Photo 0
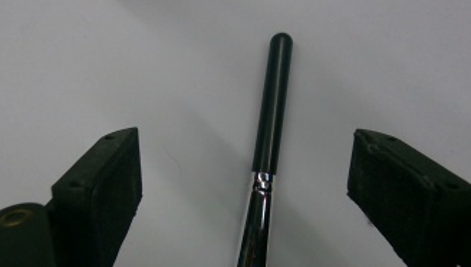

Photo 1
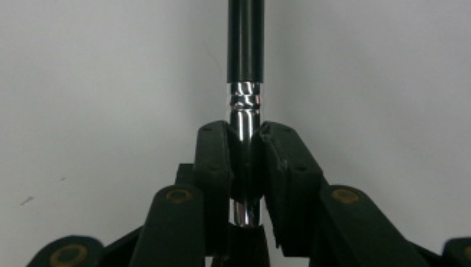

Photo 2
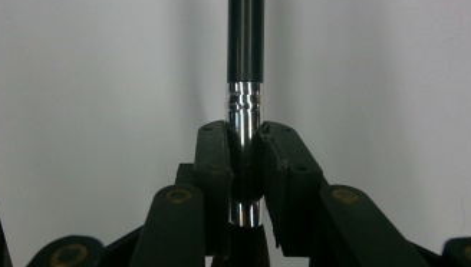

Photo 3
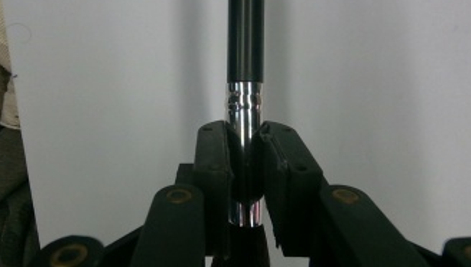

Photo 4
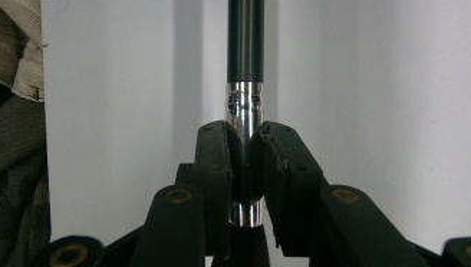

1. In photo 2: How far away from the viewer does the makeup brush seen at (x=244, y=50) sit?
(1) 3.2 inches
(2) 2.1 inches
1
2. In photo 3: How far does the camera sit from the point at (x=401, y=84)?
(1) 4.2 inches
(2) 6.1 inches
2
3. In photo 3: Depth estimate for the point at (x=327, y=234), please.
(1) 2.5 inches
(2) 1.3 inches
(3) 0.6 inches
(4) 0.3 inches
1
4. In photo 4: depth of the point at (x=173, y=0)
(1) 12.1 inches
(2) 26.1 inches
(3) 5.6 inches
3
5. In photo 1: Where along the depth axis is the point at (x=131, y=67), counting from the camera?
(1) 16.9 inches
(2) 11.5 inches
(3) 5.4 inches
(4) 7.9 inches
3
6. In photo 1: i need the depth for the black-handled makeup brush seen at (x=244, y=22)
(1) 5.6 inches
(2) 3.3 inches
2
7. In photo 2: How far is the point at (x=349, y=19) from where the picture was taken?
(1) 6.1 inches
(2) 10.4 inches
1
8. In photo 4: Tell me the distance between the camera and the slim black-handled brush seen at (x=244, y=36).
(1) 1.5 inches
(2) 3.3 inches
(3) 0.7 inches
2
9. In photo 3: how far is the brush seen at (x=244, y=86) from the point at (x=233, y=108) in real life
0.3 inches
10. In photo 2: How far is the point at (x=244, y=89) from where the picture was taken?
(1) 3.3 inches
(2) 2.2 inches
1
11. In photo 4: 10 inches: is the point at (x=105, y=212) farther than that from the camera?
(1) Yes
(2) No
2
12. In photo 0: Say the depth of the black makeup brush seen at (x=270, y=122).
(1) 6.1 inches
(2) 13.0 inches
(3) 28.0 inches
1
